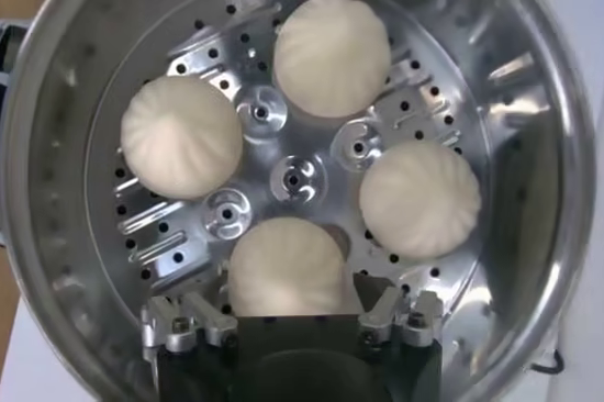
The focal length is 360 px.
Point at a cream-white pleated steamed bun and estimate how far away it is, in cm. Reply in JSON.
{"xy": [180, 125], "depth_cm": 19.9}
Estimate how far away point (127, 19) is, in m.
0.223
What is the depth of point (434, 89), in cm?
24.9
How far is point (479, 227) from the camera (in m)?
0.239
